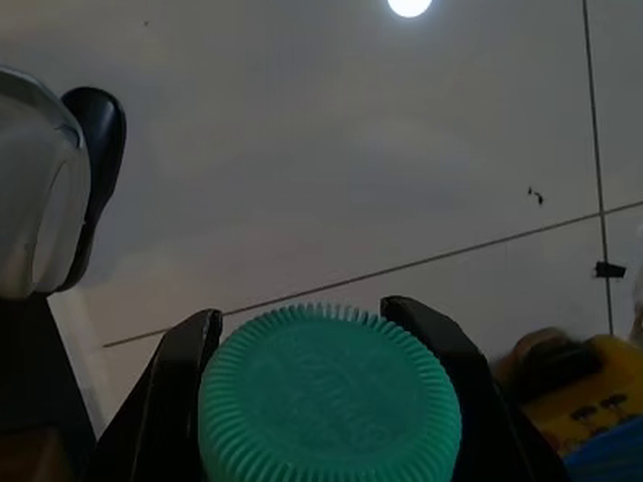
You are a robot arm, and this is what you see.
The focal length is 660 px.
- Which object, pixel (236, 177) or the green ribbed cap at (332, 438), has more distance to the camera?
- Pixel (236, 177)
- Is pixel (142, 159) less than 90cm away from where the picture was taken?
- Yes
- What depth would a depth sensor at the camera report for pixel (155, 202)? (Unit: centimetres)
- 60cm
